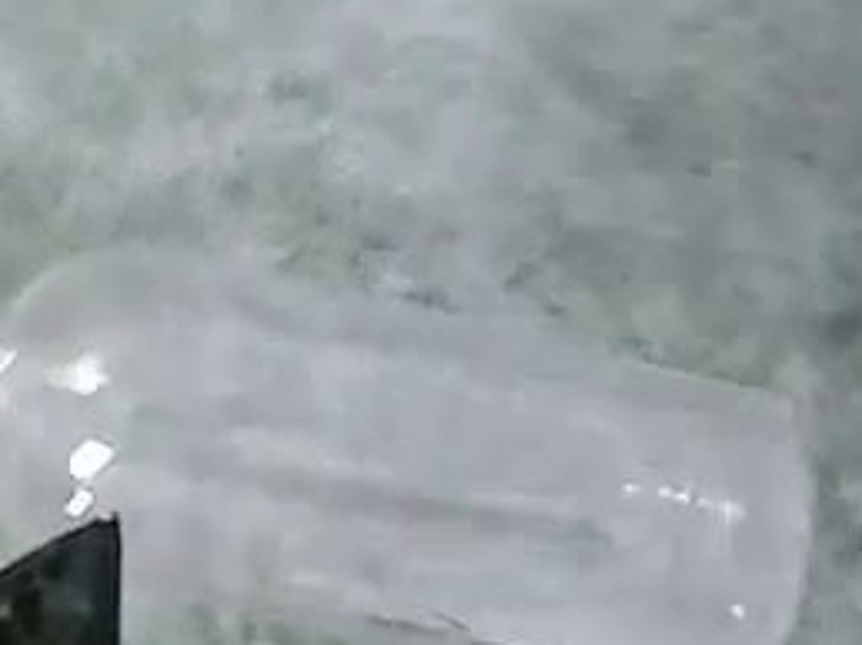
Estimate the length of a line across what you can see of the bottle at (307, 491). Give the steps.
True size ~ 4.6 cm
Edges: (285, 605), (347, 294)
Size in the image = sqrt((347 - 285)**2 + (605 - 294)**2) = 317 px
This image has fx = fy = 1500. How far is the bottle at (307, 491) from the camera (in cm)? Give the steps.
Distance = focal length * true size / size in the image = 1500 * 4.6 / 317 = 21.8 cm
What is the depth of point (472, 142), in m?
0.198
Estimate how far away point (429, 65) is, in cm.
19.5
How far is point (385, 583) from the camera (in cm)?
21.3
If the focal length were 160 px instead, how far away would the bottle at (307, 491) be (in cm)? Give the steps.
Distance = focal length * true size / size in the image = 160 * 4.6 / 317 = 2.3 cm
